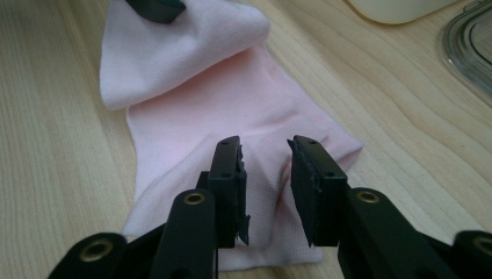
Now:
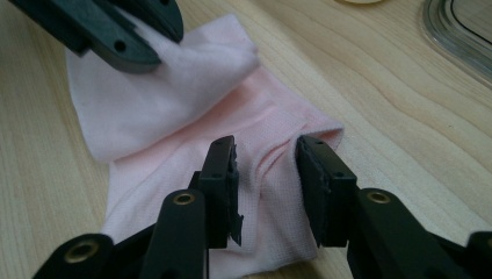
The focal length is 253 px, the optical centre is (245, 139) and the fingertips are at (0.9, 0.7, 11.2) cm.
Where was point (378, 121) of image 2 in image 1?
[398, 136]
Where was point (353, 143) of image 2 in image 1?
[374, 155]
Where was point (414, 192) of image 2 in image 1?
[429, 204]
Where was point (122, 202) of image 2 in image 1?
[149, 191]
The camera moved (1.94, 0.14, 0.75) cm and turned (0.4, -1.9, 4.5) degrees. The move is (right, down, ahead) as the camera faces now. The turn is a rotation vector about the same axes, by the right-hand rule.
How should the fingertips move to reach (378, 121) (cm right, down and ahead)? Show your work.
In image 1: (398, 136)
Lens distortion: small
With the camera's turn undone = (398, 136) rotated by (-0.4, 1.9, -4.5) degrees = (409, 125)
Shift in x = 409 - 378 = 31 px
Pixels from centre = 409 - 245 = 164 px
Depth = (focal length * move right - pixels from centre * move ahead) / shift = (253 * 1.94 - 164 * 0.75) / 31 = (490.82 - 123) / 31 = 367.82 / 31 = 11.9 cm
Right of the camera = (x - centre x) * depth / focal length = (378 - 245) * 11.9 / 253 = 6.3 cm
Down from the camera = (y - centre y) * depth / focal length = (121 - 139) * 11.9 / 253 = -0.8 cm
Offset = (right, down, depth) - fingertips = (6.3, -0.8, 11.9) - (0.9, 0.7, 11.2) = (5.4, -1.5, 0.7) cm
If I closed now, would that point be between the fingertips? no
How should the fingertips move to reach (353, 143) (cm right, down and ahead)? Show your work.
In image 1: (374, 155)
Lens distortion: small
With the camera's turn undone = (374, 155) rotated by (-0.4, 1.9, -4.5) degrees = (386, 146)
Shift in x = 386 - 353 = 33 px
Pixels from centre = 386 - 245 = 141 px
Depth = (focal length * move right - pixels from centre * move ahead) / shift = (253 * 1.94 - 141 * 0.75) / 33 = (490.82 - 105.75) / 33 = 385.07 / 33 = 11.7 cm
Right of the camera = (x - centre x) * depth / focal length = (353 - 245) * 11.7 / 253 = 5.0 cm
Down from the camera = (y - centre y) * depth / focal length = (143 - 139) * 11.7 / 253 = 0.2 cm
Offset = (right, down, depth) - fingertips = (5.0, 0.2, 11.7) - (0.9, 0.7, 11.2) = (4.1, -0.5, 0.5) cm
If I closed now, would that point be between the fingertips? maybe
